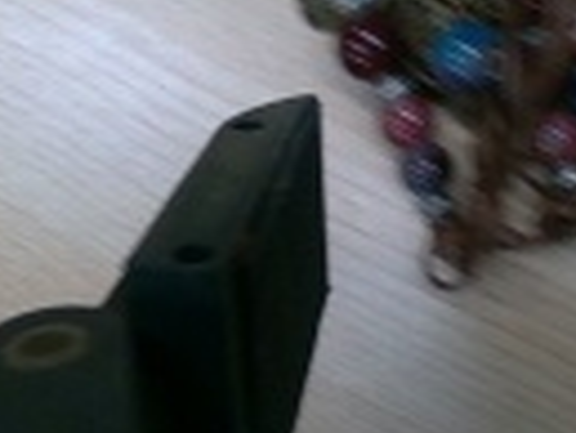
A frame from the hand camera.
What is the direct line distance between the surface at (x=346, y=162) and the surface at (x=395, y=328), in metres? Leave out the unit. 0.026
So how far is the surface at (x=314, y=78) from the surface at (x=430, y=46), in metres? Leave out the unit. 0.022
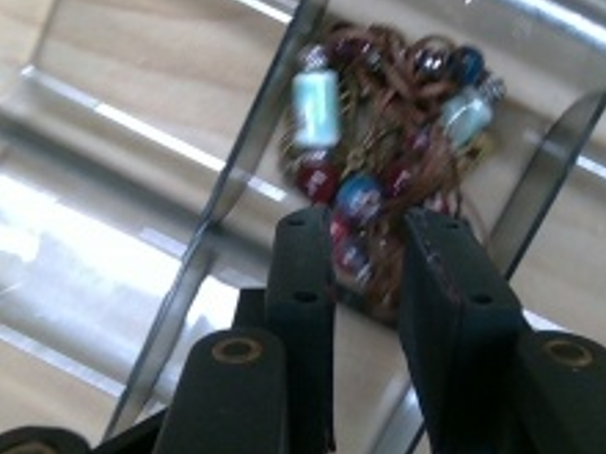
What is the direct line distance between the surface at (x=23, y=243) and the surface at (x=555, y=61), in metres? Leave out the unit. 0.134
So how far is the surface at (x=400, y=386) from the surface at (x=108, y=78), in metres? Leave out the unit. 0.103
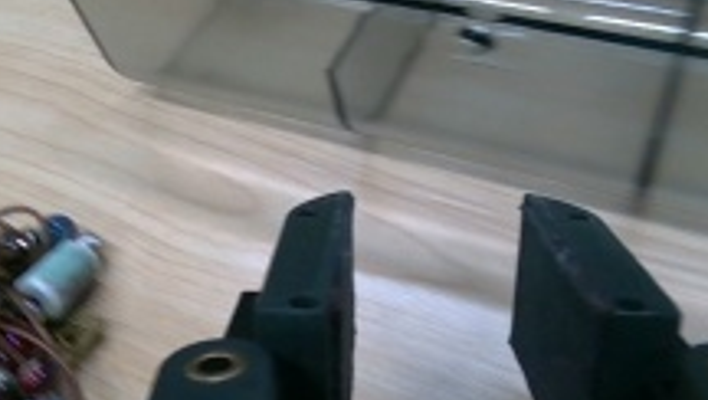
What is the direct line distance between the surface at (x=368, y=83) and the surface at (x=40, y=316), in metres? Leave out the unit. 0.074
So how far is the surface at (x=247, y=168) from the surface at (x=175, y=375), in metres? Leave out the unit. 0.096
